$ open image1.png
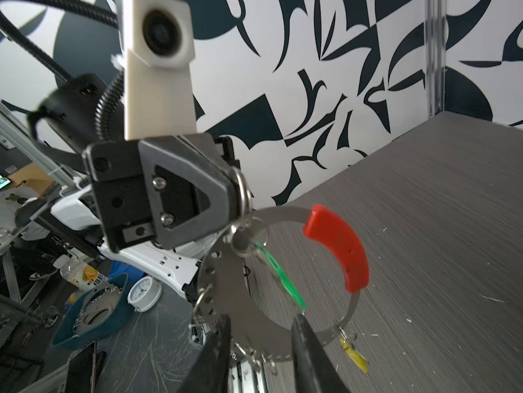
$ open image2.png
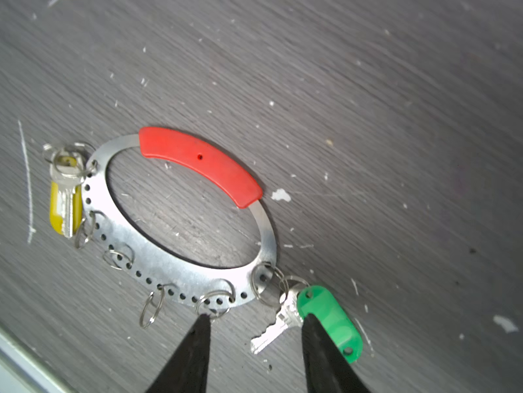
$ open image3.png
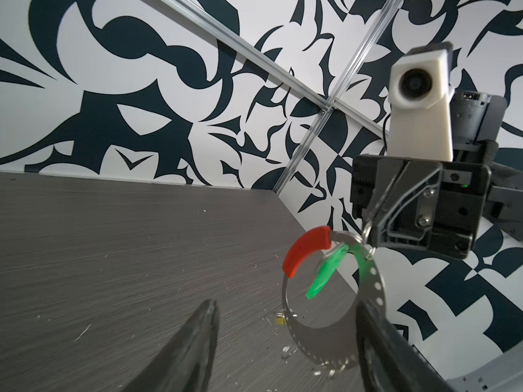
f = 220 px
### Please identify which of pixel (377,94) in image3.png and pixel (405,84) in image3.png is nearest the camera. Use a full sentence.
When pixel (377,94) in image3.png and pixel (405,84) in image3.png are compared by distance to the camera, the closer is pixel (405,84) in image3.png.

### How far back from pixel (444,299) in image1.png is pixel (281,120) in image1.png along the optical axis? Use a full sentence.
Taking pixel (444,299) in image1.png as the reference, pixel (281,120) in image1.png is farther away by 11.7 inches.

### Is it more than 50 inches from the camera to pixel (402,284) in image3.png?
No.

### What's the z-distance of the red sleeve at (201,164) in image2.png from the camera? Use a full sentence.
The camera sees the red sleeve at (201,164) in image2.png at a depth of 5.1 inches.

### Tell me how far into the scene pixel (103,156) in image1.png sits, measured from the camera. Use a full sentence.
Looking through the camera, pixel (103,156) in image1.png is about 4.9 inches away.

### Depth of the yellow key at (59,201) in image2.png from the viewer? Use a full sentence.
The depth of the yellow key at (59,201) in image2.png is 5.7 inches.

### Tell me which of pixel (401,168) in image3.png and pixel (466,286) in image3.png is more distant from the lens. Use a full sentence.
Comparing pixel (466,286) in image3.png and pixel (401,168) in image3.png, the more distant object is pixel (466,286) in image3.png.

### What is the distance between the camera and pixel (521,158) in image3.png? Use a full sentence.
Judging by eye, pixel (521,158) in image3.png is 19.2 inches from the camera.

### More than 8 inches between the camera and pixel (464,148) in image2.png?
No.

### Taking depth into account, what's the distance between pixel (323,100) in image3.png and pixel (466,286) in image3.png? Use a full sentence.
A straight line from pixel (323,100) in image3.png to pixel (466,286) in image3.png would be 28.3 inches long.

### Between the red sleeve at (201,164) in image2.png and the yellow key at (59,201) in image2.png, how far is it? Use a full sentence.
Between the yellow key at (59,201) in image2.png and the red sleeve at (201,164) in image2.png, the distance is 4.0 inches.

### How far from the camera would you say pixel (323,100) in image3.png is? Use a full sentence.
Looking through the camera, pixel (323,100) in image3.png is about 32.0 inches away.

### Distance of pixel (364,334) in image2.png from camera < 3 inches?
No.

